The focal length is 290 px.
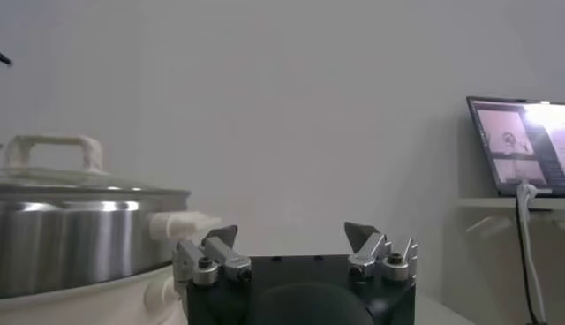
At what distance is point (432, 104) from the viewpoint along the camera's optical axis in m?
0.70

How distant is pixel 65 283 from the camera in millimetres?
211

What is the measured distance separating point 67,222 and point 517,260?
735mm

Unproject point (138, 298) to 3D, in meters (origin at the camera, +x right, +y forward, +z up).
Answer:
(-0.130, 0.256, -0.116)

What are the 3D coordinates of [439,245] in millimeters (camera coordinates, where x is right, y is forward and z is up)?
(366, 682, -182)

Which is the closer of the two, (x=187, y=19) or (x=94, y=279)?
(x=94, y=279)

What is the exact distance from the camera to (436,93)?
0.71 meters

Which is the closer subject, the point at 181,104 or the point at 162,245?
the point at 162,245

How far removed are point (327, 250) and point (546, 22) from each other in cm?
81.4

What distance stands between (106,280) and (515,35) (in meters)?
0.99

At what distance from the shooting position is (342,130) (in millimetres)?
682

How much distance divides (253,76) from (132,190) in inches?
19.21

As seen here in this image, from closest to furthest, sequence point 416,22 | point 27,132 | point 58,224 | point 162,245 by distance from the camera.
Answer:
1. point 58,224
2. point 162,245
3. point 27,132
4. point 416,22

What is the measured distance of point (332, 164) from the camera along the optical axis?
0.68 metres

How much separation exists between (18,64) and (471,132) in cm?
104.8

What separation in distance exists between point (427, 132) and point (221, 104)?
49.5 centimetres

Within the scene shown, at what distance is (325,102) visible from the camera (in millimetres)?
683

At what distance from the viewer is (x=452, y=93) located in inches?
28.00

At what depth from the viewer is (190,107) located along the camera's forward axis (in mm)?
657

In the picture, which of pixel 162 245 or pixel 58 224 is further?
pixel 162 245

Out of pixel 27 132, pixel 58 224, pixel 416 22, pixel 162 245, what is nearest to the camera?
pixel 58 224

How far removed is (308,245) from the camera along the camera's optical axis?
656mm

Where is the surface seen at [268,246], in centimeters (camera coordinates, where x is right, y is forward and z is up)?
(-3.5, 64.9, -17.6)
